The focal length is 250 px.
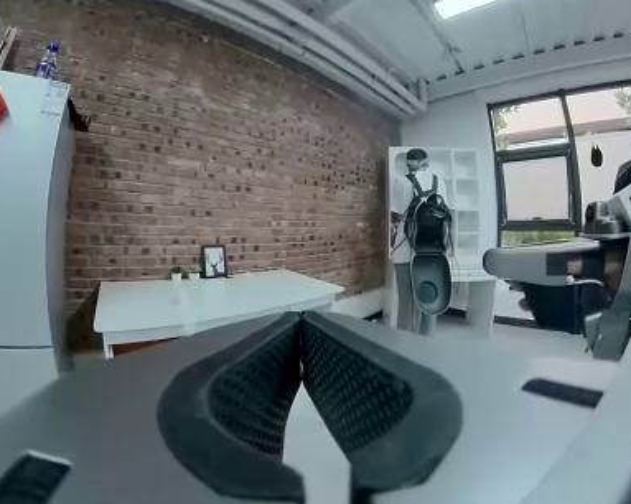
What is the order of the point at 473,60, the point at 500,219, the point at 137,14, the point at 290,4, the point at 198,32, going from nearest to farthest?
the point at 137,14 < the point at 198,32 < the point at 290,4 < the point at 473,60 < the point at 500,219

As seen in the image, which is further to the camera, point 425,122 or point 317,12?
point 425,122

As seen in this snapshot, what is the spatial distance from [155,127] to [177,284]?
90.7cm

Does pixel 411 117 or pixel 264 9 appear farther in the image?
pixel 411 117

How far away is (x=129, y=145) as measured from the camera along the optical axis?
1060mm

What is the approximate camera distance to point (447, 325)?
268.2 cm

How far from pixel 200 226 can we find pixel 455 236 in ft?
8.198

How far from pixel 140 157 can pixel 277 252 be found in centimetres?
114.2

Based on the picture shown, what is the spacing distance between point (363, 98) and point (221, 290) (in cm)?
252.0

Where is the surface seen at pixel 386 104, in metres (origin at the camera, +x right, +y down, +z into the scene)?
(0.930, -1.818, 2.714)

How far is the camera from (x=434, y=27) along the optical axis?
5.292 ft

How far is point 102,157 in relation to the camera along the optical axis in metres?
0.978

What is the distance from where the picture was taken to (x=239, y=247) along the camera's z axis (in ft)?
5.425

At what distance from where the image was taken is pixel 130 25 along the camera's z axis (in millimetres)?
850

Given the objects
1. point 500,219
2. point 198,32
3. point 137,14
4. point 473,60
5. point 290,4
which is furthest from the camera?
point 500,219

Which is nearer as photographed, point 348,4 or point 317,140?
point 348,4

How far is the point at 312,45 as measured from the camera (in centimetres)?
151.7

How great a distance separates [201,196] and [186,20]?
1.237 m

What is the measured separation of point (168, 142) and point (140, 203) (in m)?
0.394

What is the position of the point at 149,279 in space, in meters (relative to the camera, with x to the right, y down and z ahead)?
(-0.934, 0.190, 1.268)

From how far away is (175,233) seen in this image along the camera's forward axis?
1.337 meters

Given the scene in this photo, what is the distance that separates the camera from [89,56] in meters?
0.766

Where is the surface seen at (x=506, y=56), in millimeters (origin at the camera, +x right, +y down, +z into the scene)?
(2260, -2063, 1886)
